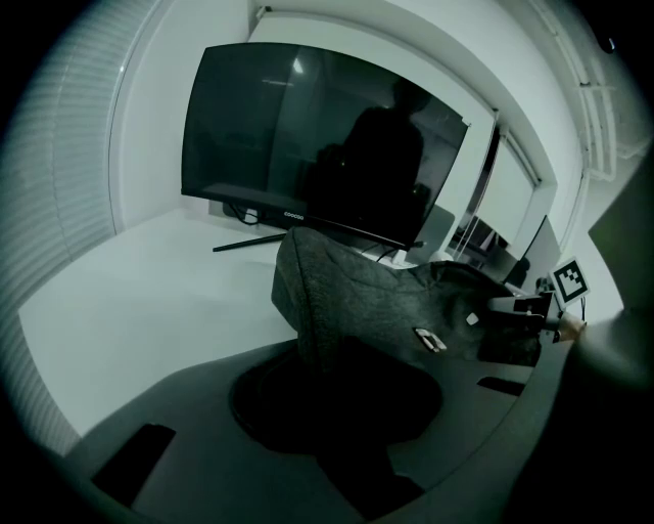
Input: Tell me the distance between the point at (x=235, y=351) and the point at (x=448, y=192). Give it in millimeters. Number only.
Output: 940
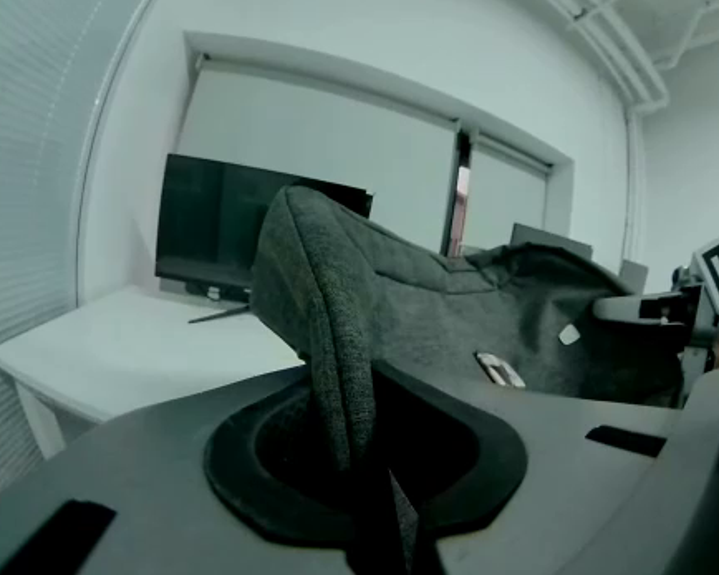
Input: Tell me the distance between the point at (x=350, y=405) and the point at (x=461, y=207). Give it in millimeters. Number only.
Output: 1365
